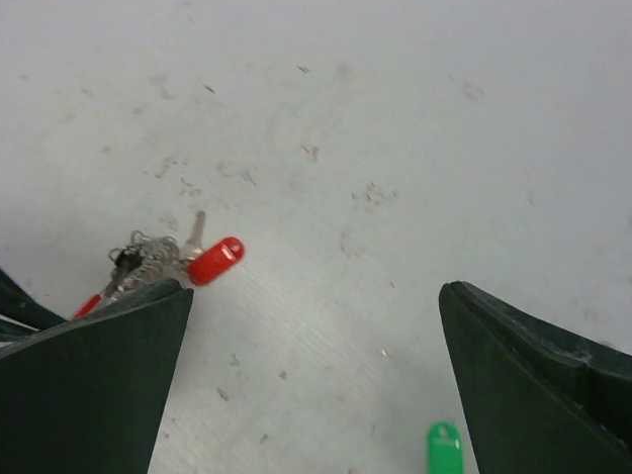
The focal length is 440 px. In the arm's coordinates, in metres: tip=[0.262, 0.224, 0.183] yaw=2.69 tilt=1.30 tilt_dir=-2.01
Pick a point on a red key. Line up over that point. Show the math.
Red key: at (224, 254)
Going straight down, the gripper lands at: (327, 361)
Offset right in the image ≈ -0.082 m
Offset up in the image ≈ 0.082 m
Image right, in the arm's axes = (cos(yaw), sin(yaw)) = (cos(2.69), sin(2.69)) = (-0.900, 0.436)
Image up, in the arm's axes = (-sin(yaw), cos(yaw)) = (-0.436, -0.900)
Move = offset right * image right + offset up * image up = -0.082 * (-0.900, 0.436) + 0.082 * (-0.436, -0.900) = (0.038, -0.110) m
Target = tip + move = (0.262, 0.224) + (0.038, -0.110) = (0.300, 0.114) m
Distance to move = sqrt(0.038^2 + (-0.110)^2) = 0.116 m
Lined up to begin with (within 0.02 m)? 0.116 >= 0.02, so no
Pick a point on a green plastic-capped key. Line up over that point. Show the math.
Green plastic-capped key: at (445, 439)
Going straight down, the gripper lands at: (327, 361)
Offset right in the image ≈ 0.079 m
Offset up in the image ≈ -0.052 m
Image right, in the arm's axes = (cos(yaw), sin(yaw)) = (cos(2.69), sin(2.69)) = (-0.900, 0.436)
Image up, in the arm's axes = (-sin(yaw), cos(yaw)) = (-0.436, -0.900)
Move = offset right * image right + offset up * image up = 0.079 * (-0.900, 0.436) + (-0.052) * (-0.436, -0.900) = (-0.048, 0.081) m
Target = tip + move = (0.262, 0.224) + (-0.048, 0.081) = (0.214, 0.305) m
Distance to move = sqrt((-0.048)^2 + 0.081^2) = 0.094 m
Lined up to begin with (within 0.02 m)? 0.094 >= 0.02, so no
